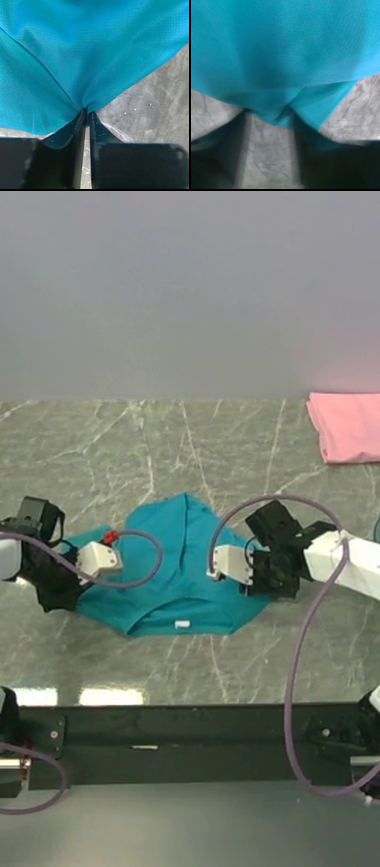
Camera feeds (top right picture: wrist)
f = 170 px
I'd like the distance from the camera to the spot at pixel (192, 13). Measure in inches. 3.3 in
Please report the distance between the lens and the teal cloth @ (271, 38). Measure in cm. 9.8 cm
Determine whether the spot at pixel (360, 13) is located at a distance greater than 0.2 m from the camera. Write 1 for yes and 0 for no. 0
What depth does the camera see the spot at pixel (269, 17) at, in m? 0.091 m
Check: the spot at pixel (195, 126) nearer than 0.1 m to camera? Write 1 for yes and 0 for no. 0
